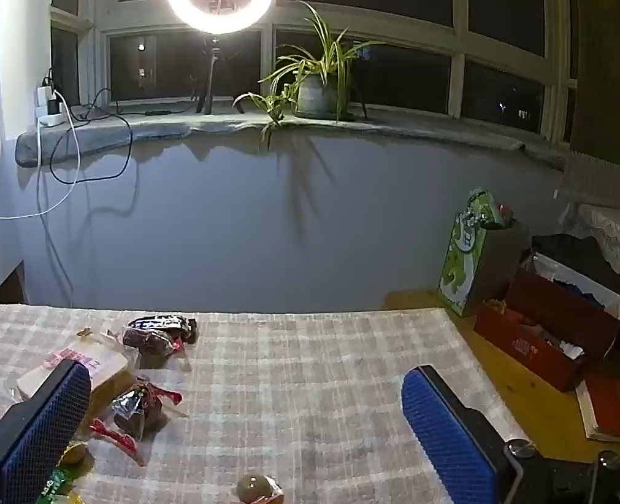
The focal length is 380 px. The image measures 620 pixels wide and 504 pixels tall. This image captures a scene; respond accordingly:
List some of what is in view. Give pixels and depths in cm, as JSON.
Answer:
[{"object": "green bag", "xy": [474, 255], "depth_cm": 88.3}, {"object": "round jelly cup", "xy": [258, 494], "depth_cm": 23.8}, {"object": "checked cloth", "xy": [303, 374], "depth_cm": 38.3}, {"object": "potted plant", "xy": [315, 83], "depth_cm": 76.4}]

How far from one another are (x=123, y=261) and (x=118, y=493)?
0.70 m

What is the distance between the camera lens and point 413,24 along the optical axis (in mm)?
1438

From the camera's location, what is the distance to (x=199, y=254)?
0.87m

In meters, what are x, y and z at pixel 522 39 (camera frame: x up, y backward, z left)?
(1.097, -1.543, -1.182)

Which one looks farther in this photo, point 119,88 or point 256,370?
point 119,88

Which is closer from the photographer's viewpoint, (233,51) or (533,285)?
(533,285)

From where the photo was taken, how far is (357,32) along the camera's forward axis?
55.54 inches

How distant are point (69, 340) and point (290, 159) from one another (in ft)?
1.95

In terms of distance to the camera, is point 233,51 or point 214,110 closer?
point 214,110

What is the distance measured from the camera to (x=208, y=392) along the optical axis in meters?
0.34

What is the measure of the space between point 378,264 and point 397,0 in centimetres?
123.9

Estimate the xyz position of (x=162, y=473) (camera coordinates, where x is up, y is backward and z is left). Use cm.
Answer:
(-18.1, -25.2, 11.3)

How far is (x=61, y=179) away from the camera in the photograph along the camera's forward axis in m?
0.71

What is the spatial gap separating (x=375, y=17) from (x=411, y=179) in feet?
3.18

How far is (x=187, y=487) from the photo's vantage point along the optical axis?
0.804ft

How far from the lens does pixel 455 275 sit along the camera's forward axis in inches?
37.74

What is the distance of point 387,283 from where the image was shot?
1008 mm
